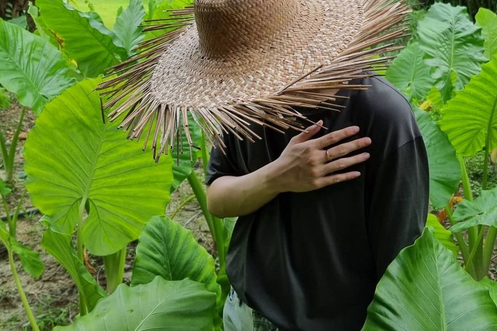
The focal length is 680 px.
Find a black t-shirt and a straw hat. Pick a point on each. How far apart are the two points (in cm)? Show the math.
Black t-shirt: at (329, 222), depth ≈ 130.9 cm
Straw hat: at (253, 54), depth ≈ 123.2 cm
Offset in the image plane ≈ 35.3 cm
Depth offset = 130.9 − 123.2 = 7.7 cm
Straight-line distance = √(offset in the image plane² + depth offset²) = √(35.3² + 7.7²) = 36.1 cm
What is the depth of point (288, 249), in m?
1.346
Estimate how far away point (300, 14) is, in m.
1.308
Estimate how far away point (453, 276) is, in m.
1.396
